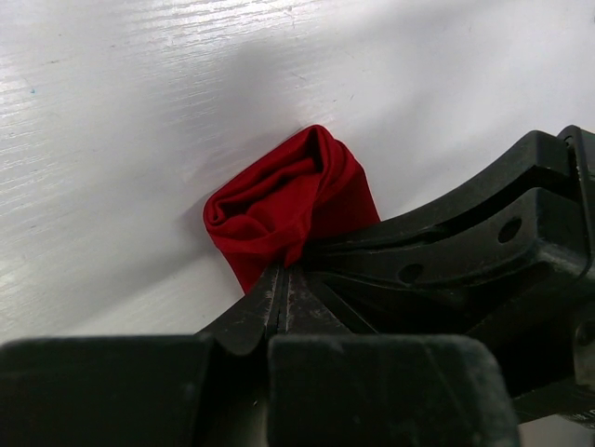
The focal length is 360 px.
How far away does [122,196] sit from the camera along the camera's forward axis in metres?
0.140

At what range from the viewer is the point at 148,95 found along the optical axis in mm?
133

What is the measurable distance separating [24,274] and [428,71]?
0.209 meters

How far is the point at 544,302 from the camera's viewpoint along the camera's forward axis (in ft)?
0.281

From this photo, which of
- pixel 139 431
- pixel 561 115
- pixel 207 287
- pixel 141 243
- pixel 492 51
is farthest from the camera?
pixel 561 115

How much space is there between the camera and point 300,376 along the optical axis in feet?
0.103

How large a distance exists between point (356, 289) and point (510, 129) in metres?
0.196

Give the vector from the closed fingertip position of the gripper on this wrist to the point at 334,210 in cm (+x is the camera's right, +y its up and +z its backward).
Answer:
(2.2, 2.5, -2.9)

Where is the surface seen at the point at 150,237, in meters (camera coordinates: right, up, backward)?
(-0.063, -0.003, -0.151)

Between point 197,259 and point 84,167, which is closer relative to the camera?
point 84,167

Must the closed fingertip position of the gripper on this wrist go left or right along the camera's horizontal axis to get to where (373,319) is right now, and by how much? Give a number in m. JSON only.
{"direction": "right", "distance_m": 0.033}

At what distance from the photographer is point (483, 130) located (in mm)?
238

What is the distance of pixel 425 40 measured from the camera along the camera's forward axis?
0.188m

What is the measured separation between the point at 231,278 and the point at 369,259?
0.256ft

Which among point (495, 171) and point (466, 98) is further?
point (466, 98)

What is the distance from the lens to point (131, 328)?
0.161 meters

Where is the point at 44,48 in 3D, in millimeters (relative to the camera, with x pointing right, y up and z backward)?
(-81, 57, -114)

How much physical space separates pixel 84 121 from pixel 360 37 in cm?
12.3

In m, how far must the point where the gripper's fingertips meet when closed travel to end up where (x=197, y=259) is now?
0.044

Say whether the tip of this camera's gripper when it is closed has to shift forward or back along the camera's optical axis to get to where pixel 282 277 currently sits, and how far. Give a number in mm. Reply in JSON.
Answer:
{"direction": "back", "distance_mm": 27}

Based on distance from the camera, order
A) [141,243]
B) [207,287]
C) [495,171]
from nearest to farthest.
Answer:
[495,171]
[141,243]
[207,287]

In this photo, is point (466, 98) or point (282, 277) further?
point (466, 98)

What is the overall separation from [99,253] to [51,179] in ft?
0.108

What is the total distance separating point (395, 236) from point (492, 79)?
0.524 ft

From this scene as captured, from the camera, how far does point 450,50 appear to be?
0.200 meters

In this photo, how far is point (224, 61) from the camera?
14.2cm

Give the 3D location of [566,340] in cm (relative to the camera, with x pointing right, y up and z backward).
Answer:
(6.6, -2.8, -9.0)
